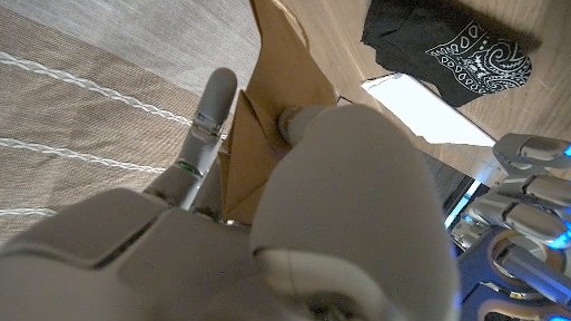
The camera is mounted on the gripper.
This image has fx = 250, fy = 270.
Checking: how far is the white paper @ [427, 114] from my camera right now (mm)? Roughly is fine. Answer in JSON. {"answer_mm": 495}
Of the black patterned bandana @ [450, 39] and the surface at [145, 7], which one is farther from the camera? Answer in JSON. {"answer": "surface at [145, 7]"}
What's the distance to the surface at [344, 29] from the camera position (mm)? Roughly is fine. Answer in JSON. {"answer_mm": 416}
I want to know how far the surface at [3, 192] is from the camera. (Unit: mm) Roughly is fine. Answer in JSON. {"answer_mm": 340}
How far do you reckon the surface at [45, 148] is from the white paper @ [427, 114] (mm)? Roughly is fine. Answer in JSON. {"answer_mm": 647}
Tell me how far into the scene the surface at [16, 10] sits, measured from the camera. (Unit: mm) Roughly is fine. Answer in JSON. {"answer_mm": 289}
